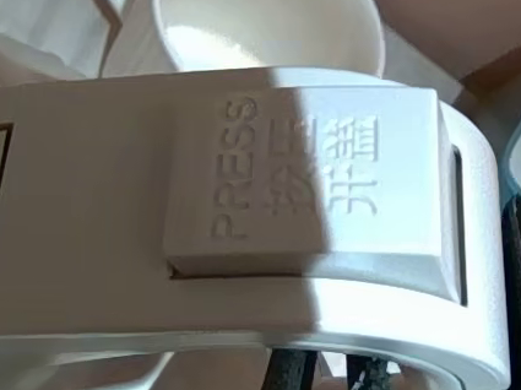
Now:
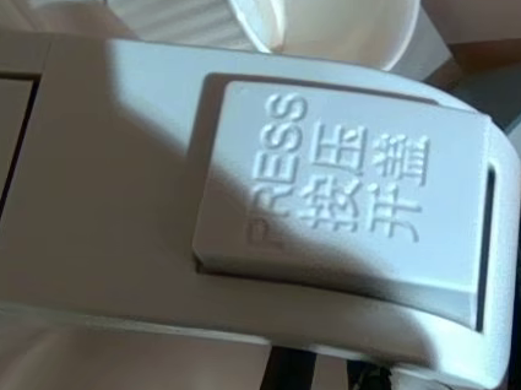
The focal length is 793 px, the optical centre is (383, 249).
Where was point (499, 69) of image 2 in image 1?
[509, 81]
